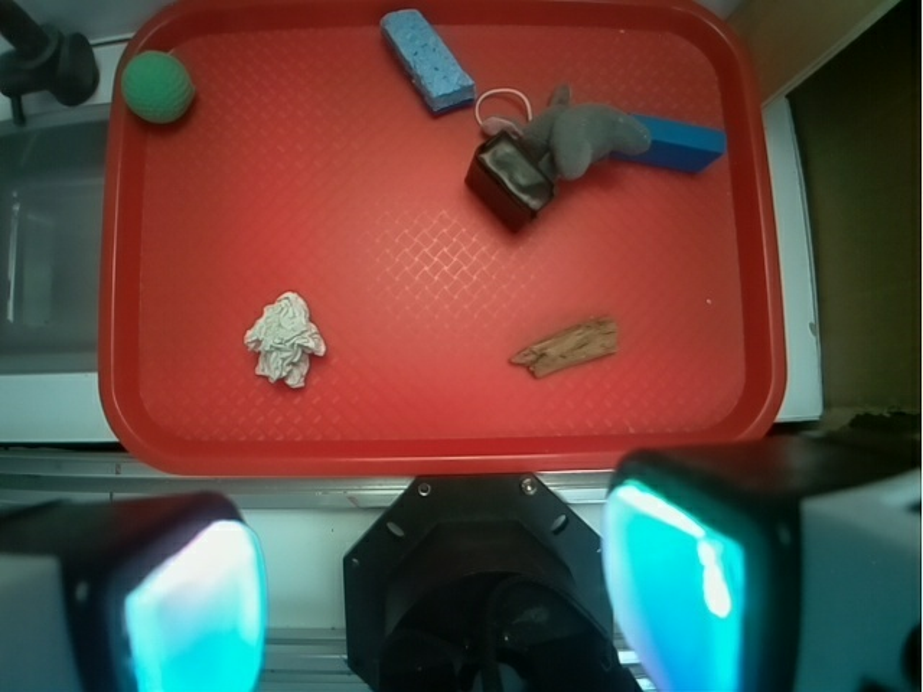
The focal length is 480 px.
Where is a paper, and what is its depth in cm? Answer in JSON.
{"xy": [284, 339], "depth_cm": 25.5}
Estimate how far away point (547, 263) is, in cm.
28.6
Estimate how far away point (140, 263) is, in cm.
28.2
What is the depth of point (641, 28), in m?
0.29
